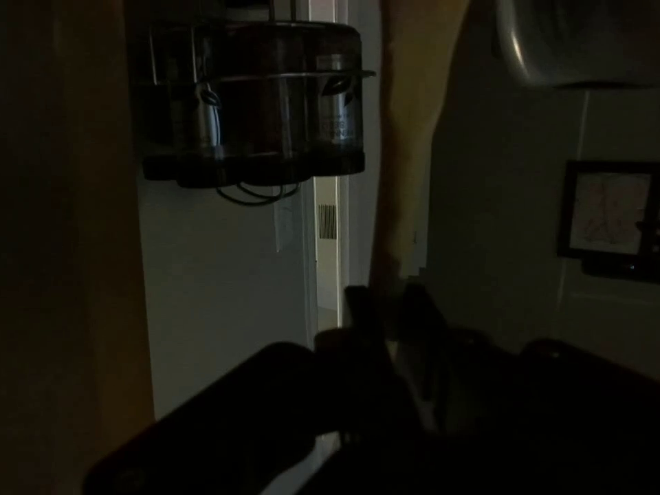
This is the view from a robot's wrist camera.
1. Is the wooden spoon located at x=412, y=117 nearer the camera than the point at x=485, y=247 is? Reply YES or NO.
YES
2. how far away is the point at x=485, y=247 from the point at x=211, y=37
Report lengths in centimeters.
218.9 centimetres
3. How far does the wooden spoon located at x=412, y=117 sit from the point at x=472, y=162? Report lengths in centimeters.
219.5 centimetres
